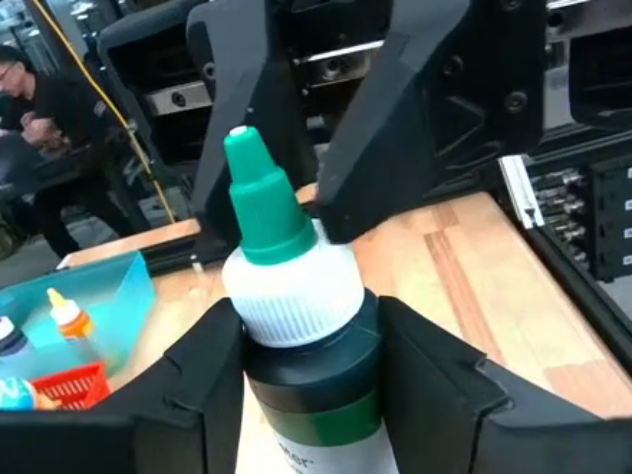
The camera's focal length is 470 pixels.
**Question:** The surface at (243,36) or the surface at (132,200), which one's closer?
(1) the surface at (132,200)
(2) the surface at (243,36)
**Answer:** (2)

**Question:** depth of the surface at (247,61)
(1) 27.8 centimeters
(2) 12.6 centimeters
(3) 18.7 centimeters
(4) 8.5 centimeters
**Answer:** (2)

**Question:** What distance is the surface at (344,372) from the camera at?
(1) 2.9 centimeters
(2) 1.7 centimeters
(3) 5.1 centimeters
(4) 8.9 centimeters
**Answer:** (4)

